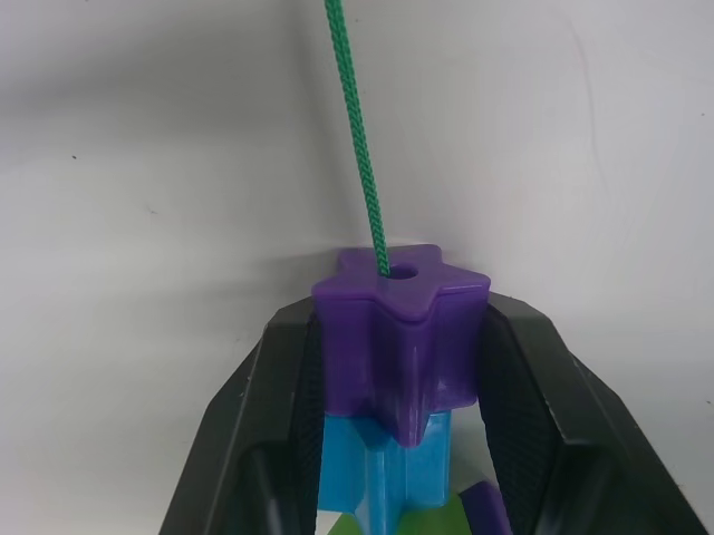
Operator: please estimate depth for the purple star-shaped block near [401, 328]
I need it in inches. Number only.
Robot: 3.0
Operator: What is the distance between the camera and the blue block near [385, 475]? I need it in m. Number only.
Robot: 0.093
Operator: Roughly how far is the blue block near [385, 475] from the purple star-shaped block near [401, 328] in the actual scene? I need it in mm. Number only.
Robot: 38
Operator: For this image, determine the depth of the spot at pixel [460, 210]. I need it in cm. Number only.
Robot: 9.4
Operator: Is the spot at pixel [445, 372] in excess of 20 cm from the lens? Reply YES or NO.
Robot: NO.
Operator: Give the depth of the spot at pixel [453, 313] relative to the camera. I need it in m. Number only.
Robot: 0.082
